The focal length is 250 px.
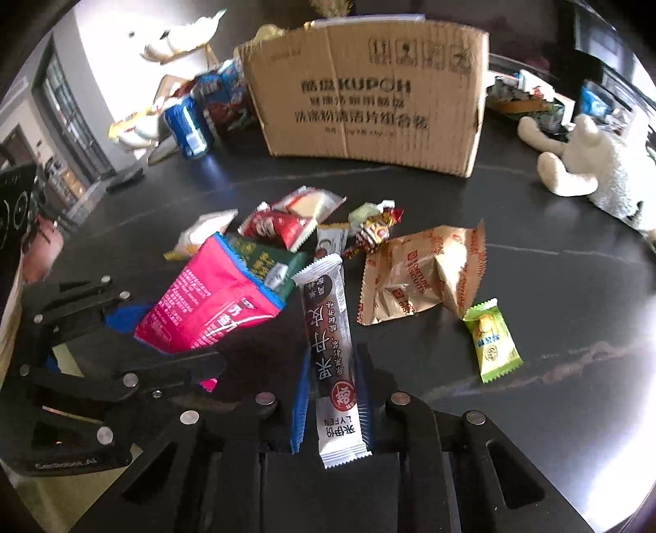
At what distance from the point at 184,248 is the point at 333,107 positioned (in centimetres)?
18.9

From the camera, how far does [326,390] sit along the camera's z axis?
4.15 inches

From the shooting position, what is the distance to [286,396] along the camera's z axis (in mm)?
80

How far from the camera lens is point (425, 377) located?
5.18 inches

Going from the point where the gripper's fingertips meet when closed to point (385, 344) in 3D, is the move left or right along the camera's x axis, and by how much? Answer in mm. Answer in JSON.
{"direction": "right", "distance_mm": 31}

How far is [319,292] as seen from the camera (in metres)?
0.131

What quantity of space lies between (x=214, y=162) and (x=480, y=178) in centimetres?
35.5

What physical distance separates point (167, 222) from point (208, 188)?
0.224 feet

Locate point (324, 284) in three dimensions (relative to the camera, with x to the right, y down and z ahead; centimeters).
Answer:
(-0.4, 0.1, 13.2)

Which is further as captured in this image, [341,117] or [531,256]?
[341,117]

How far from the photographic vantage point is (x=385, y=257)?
0.166 metres

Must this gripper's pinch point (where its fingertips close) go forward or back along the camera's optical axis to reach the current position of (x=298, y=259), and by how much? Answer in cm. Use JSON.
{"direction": "forward", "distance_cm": 5.0}

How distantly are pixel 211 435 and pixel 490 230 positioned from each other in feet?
0.737

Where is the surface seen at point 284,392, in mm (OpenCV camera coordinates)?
(-17, 39, 82)

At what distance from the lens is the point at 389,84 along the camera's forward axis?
0.160m

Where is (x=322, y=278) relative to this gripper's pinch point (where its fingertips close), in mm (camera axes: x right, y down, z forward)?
(-6, -38, 6)

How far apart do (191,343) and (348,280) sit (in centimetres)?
11.0

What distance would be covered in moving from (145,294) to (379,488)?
25.5 cm

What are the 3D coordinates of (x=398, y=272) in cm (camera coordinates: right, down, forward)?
(3.8, -0.5, 14.0)

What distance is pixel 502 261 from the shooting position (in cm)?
16.1

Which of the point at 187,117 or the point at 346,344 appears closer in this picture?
the point at 346,344

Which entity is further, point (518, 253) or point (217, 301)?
point (518, 253)

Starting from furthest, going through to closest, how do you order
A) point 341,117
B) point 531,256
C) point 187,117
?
1. point 187,117
2. point 341,117
3. point 531,256

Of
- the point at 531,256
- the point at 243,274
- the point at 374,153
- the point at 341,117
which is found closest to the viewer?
the point at 243,274

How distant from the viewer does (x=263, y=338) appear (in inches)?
6.34

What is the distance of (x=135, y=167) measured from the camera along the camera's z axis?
1.457 ft

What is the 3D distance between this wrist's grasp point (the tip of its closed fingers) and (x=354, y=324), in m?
0.032
